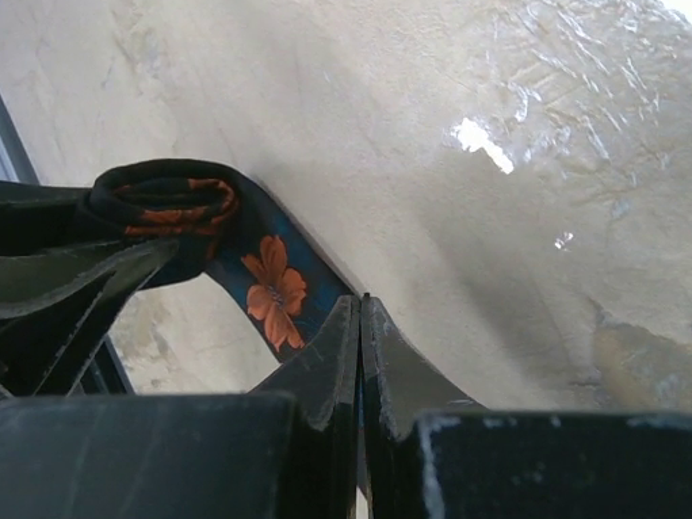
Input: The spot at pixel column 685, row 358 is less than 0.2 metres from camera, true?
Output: yep
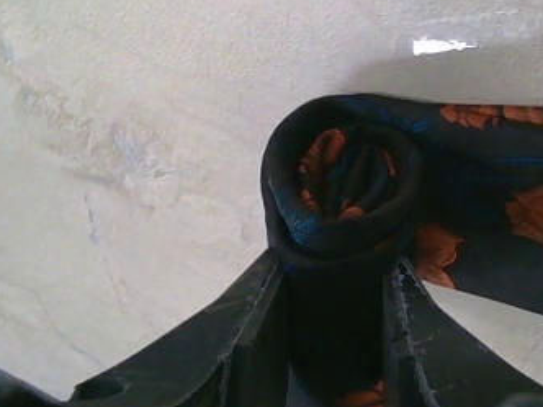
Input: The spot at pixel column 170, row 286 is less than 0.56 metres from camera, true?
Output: yep
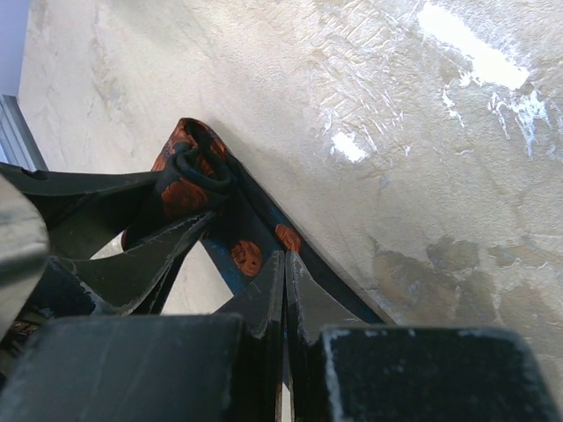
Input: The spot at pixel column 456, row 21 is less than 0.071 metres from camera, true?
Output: nope
